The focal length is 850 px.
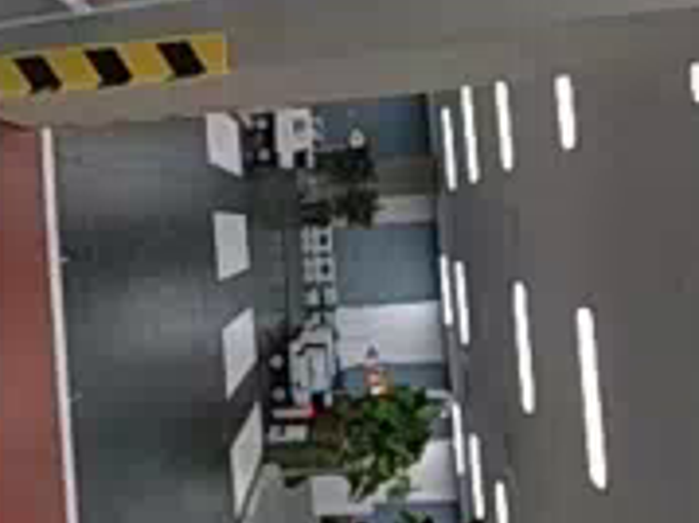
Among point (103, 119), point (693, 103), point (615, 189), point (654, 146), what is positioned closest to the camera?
point (103, 119)

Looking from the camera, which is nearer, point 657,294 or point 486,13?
point 486,13

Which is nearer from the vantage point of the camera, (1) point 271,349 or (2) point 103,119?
(2) point 103,119

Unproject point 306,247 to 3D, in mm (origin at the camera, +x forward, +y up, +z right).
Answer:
(9865, 164, -528)

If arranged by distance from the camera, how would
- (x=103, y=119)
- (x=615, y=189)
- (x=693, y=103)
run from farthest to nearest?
1. (x=615, y=189)
2. (x=693, y=103)
3. (x=103, y=119)

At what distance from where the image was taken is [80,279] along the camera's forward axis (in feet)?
10.94

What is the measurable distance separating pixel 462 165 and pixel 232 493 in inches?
163.92

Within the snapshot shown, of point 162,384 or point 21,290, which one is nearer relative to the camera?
point 21,290

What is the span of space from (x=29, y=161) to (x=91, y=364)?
0.98 meters

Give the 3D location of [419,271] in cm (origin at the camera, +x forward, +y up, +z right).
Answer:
(977.8, -9.5, 73.9)

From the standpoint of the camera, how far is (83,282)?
132.73 inches

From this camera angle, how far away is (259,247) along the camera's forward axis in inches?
362.90

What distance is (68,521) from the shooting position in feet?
9.95

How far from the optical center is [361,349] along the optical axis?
987.2cm

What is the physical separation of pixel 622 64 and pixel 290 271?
7.43m

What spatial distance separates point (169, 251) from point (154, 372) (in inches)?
33.71

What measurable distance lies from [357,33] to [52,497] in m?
1.95

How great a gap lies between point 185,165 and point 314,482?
4.73 m

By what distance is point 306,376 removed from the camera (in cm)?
958.4

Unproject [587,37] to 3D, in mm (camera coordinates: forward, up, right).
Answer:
(2217, 570, 589)

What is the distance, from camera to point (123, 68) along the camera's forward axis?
81.15 inches

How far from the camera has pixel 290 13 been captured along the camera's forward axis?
2030 mm

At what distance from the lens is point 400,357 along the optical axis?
983.1cm
